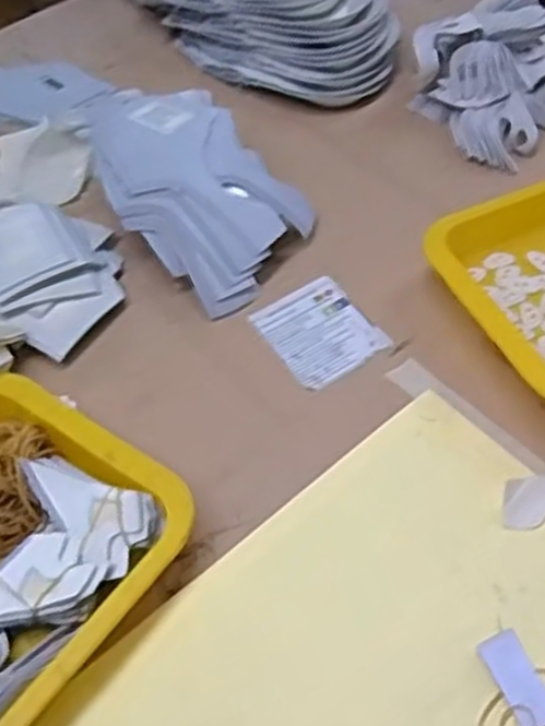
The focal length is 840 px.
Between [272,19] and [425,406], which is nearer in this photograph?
[425,406]

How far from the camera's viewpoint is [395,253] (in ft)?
2.134

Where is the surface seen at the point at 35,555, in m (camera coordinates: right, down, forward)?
(-0.135, 0.111, 0.510)

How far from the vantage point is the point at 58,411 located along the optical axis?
1.818 ft

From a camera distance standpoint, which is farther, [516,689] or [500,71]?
[500,71]

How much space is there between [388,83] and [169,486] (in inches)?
18.27

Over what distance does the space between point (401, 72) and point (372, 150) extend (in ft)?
0.394

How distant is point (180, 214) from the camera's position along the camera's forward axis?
623 millimetres

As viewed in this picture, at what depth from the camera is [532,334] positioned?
1.889 ft

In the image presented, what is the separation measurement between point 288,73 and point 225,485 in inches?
16.43

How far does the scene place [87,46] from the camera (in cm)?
88.0

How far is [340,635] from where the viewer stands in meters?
0.485

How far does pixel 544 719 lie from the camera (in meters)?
0.437

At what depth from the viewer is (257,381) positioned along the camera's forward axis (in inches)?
23.17

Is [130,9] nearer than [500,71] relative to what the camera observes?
No

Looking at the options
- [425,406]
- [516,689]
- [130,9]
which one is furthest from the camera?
[130,9]

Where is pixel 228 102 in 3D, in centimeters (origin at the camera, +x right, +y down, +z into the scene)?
(-4.0, -24.5, 78.8)

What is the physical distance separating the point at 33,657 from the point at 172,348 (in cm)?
23.1

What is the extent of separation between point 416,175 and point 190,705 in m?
0.451

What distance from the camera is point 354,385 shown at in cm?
58.2

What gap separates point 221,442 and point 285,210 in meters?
0.194

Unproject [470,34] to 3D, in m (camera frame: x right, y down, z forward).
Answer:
(0.172, -0.287, 0.705)

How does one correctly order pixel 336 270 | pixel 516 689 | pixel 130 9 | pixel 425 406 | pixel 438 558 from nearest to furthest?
pixel 516 689 < pixel 438 558 < pixel 425 406 < pixel 336 270 < pixel 130 9
